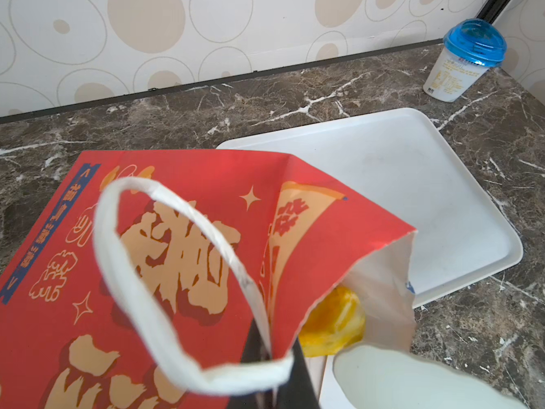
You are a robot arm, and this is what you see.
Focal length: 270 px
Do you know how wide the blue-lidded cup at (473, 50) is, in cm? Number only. 8.9
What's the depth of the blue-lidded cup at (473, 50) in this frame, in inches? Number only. 17.5
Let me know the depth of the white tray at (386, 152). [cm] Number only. 44.0
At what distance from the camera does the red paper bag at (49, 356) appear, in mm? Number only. 144
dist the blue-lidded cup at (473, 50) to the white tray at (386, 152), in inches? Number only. 8.4
